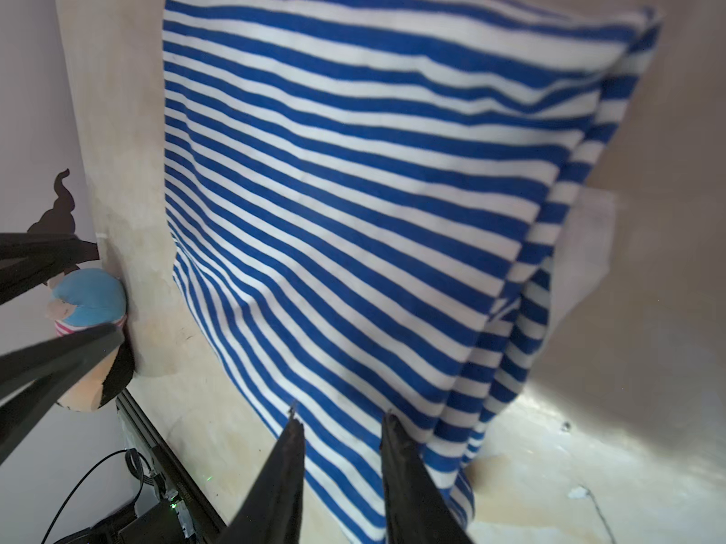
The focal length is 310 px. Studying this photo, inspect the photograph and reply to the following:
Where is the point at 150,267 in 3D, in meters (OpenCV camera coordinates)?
(-0.225, -0.004, 0.307)

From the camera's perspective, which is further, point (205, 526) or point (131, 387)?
point (131, 387)

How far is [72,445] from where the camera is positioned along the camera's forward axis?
506 millimetres

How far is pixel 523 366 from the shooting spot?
10.1cm

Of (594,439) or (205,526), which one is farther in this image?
(205,526)

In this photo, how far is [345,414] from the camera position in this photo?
0.121 meters

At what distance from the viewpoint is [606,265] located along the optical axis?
0.292 feet

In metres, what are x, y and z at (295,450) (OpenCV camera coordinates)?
(-0.018, 0.043, 0.080)

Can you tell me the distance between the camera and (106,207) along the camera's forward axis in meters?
0.365

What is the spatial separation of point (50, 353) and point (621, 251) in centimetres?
19.9

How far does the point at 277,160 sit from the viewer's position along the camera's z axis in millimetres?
125

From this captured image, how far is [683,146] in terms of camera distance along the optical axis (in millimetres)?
76

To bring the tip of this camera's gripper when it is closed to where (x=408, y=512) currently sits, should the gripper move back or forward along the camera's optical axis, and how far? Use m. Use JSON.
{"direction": "back", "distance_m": 0.033}

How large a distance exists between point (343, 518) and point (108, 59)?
1.328ft

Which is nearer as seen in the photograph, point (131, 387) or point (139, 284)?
point (139, 284)

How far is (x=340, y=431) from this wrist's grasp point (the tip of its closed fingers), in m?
0.029

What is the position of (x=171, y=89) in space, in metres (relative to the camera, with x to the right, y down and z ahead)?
(-0.112, -0.100, 0.166)

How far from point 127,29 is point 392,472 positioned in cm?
35.3

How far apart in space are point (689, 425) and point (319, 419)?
0.368 feet

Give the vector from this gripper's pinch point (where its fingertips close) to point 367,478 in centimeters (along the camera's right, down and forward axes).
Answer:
(0.9, 2.6, 2.2)

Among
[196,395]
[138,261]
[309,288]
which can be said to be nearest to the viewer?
[309,288]

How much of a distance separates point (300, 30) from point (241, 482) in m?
0.313

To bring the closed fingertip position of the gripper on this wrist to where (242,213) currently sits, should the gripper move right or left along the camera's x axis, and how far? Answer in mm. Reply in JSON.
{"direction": "left", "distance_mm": 52}

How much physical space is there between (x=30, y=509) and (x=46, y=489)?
0.095 ft

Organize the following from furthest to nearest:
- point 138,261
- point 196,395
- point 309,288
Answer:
point 138,261
point 196,395
point 309,288

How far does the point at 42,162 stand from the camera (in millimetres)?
408

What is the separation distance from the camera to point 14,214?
397mm
